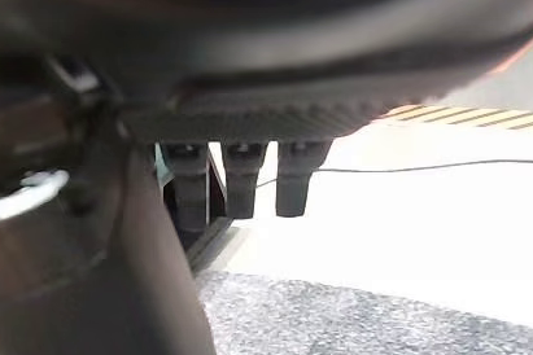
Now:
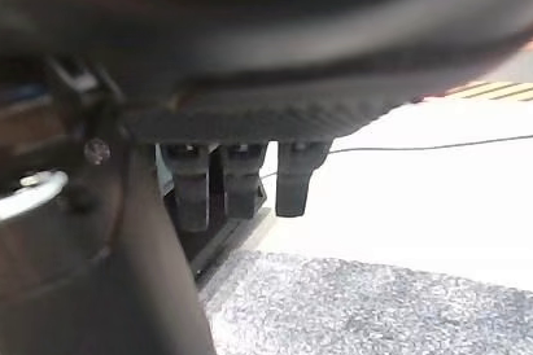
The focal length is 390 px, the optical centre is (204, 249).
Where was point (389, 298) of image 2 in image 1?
[352, 322]
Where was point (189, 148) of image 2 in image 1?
on the gripper
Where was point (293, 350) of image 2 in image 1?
out of view
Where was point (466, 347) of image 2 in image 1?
out of view
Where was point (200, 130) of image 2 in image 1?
on the gripper
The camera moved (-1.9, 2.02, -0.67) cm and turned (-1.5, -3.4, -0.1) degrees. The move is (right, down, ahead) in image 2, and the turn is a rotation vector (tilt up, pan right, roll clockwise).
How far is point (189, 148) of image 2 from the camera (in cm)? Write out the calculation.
Same point in image 1: it moves with the camera, so can't triangulate
Depth by eye ~ 11.0 cm
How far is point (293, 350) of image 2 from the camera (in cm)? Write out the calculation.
Same point in image 1: out of view, so can't triangulate
Depth by eye ~ 54.4 cm
